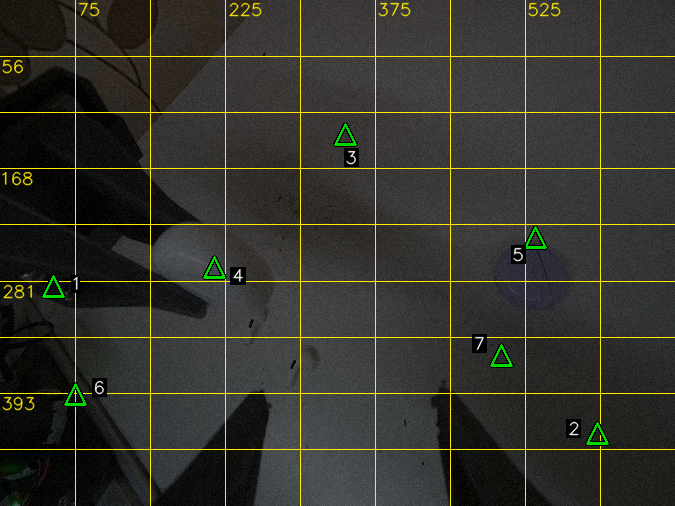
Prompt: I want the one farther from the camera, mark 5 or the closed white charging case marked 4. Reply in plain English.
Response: Mark 5.

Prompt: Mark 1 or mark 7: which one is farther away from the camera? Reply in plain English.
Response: Mark 7, it's more distant.

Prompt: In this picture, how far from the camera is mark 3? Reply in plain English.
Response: Roughly 13.6 inches from the viewpoint.

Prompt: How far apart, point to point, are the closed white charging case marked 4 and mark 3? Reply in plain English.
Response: Roughly 11.1 inches.

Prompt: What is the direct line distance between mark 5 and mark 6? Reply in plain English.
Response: roughly 18.9 inches

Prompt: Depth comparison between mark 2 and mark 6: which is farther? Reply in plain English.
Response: I'd go with mark 6.

